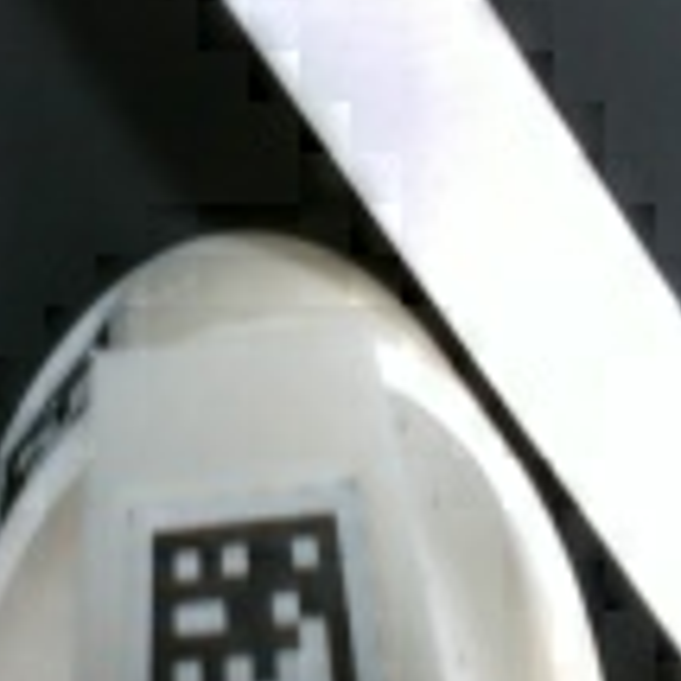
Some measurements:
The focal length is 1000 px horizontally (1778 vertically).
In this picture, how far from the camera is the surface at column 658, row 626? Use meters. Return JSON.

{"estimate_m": 0.192}

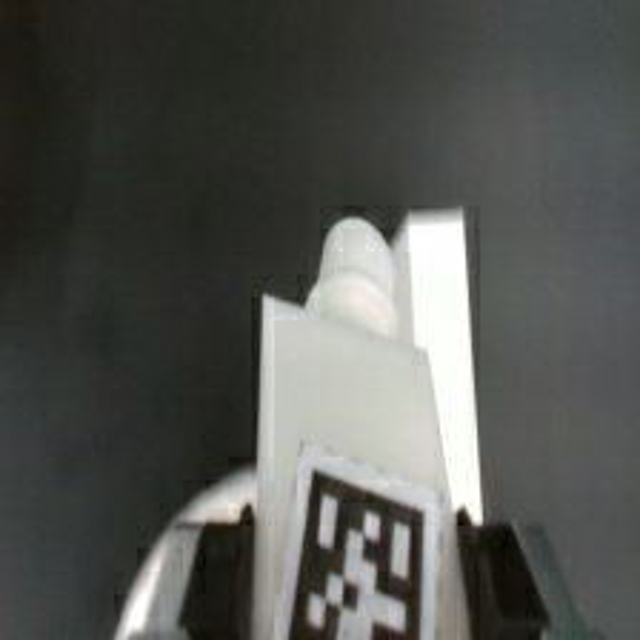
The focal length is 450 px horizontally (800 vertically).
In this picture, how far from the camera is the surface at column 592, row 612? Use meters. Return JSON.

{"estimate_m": 0.187}

